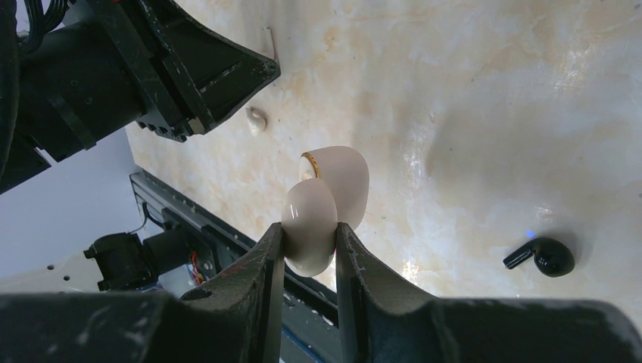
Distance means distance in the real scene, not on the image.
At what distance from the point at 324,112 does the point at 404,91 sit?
6.8 centimetres

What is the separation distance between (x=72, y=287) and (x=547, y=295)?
0.481m

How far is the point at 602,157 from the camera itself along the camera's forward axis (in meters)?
0.129

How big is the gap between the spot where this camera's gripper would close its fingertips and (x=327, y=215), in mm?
24

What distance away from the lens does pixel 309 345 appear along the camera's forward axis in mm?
356

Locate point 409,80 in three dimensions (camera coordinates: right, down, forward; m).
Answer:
(0.049, -0.057, 0.180)

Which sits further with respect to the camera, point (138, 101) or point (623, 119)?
point (138, 101)

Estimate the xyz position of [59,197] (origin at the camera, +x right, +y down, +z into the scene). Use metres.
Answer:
(-0.536, 0.027, 0.662)

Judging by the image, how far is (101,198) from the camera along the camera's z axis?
717mm

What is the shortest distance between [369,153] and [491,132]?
0.256 ft

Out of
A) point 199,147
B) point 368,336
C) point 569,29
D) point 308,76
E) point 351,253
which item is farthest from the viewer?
point 199,147

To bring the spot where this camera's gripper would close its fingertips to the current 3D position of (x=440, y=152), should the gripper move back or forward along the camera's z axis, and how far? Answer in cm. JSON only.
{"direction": "forward", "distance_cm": 3.1}

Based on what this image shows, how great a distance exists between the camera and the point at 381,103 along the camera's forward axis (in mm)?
198

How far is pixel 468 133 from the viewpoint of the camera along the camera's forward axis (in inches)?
6.51

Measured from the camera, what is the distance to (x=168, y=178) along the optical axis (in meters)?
0.549

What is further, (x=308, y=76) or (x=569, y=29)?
(x=308, y=76)

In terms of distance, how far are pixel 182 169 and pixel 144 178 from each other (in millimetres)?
274

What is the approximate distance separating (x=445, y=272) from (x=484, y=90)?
0.360 feet

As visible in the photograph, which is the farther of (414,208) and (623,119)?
(414,208)

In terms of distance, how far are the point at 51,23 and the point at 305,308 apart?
301 millimetres

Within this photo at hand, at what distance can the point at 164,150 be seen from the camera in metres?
0.517

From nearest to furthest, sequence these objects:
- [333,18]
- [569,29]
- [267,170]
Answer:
[569,29], [333,18], [267,170]

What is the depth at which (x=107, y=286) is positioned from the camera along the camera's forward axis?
0.429m

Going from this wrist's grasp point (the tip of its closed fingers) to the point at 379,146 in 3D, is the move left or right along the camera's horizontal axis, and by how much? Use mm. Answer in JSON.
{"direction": "right", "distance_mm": 41}

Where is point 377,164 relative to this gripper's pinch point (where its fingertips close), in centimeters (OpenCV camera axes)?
(4.1, -3.3, 6.5)

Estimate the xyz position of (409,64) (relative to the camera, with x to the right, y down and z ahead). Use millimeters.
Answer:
(48, -65, 177)

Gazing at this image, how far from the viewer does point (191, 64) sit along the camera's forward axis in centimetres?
19.6
